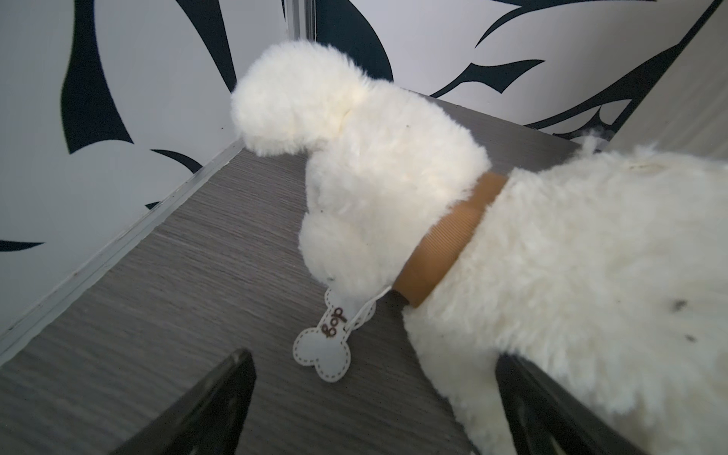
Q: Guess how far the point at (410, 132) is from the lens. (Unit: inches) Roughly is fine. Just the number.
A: 4
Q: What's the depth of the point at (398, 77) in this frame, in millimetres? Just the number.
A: 393
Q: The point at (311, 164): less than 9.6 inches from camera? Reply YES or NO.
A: YES
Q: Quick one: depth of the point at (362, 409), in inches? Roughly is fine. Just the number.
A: 5
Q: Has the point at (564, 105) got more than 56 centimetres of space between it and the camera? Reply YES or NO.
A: NO
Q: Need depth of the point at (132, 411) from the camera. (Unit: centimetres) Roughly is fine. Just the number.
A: 13
